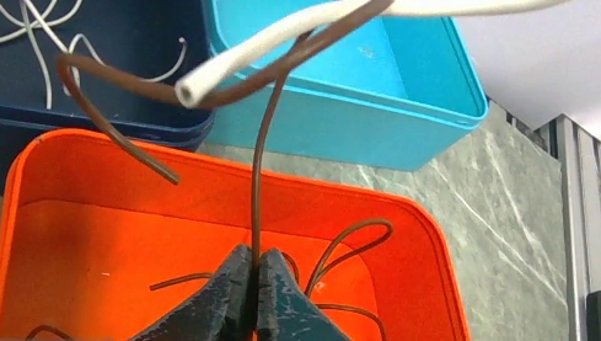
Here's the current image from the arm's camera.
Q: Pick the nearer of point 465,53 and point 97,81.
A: point 97,81
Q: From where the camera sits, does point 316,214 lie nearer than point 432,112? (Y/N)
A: Y
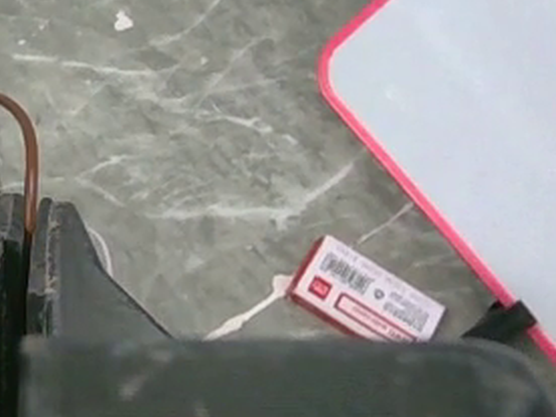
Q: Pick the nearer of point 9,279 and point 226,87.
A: point 9,279
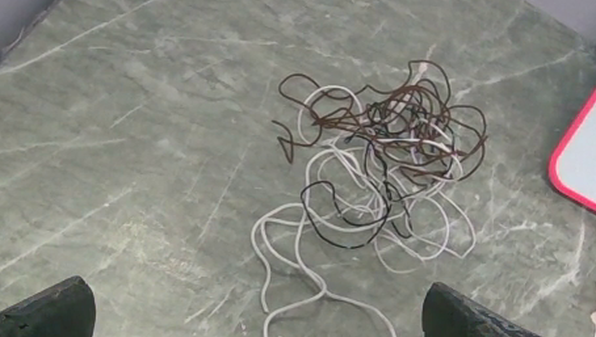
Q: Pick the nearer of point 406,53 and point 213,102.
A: point 213,102
